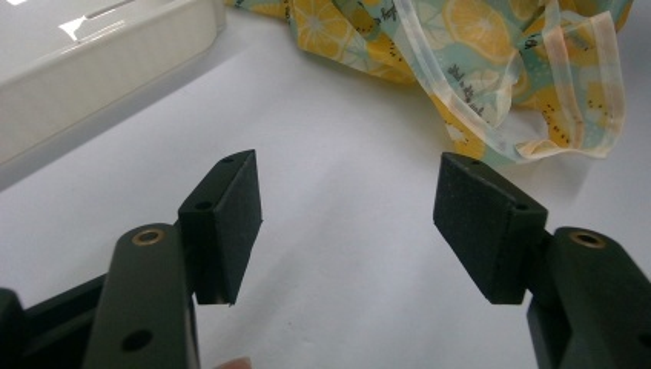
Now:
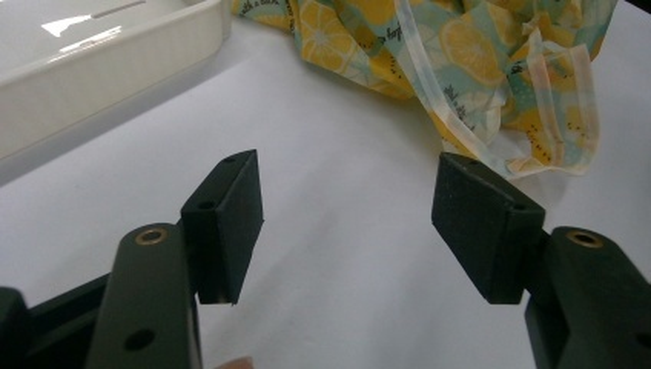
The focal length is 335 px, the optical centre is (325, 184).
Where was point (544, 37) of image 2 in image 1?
[562, 7]
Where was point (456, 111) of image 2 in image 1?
[463, 92]
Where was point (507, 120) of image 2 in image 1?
[520, 100]
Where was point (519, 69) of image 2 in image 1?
[534, 44]
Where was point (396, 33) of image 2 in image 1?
[391, 12]
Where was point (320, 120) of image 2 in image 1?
[319, 111]
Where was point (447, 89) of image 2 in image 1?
[451, 70]
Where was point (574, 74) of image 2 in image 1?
[596, 46]
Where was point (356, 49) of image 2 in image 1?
[353, 34]
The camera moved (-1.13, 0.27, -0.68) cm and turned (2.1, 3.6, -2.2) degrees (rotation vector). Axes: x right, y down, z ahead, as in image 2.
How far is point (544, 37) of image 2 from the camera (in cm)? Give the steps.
In image 1: (562, 7)
Lens distortion: small
With the camera's turn undone = (562, 7) rotated by (-2.1, -3.6, 2.2) degrees = (534, 37)
Disparity in x = 534 - 544 = -10 px
Pixels from centre = 534 - 325 = 209 px
Depth = (focal length * move right - pixels from centre * move ahead) / disparity = (335 * (-1.13) - 209 * (-0.68)) / (-10) = (-378.55 - (-142.12)) / (-10) = -236.43 / (-10) = 23.6 cm
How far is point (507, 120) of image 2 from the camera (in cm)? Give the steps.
In image 1: (520, 100)
Lens distortion: small
With the camera's turn undone = (520, 100) rotated by (-2.1, -3.6, 2.2) degrees = (494, 122)
Disparity in x = 494 - 507 = -13 px
Pixels from centre = 494 - 325 = 169 px
Depth = (focal length * move right - pixels from centre * move ahead) / disparity = (335 * (-1.13) - 169 * (-0.68)) / (-13) = (-378.55 - (-114.92)) / (-13) = -263.63 / (-13) = 20.3 cm
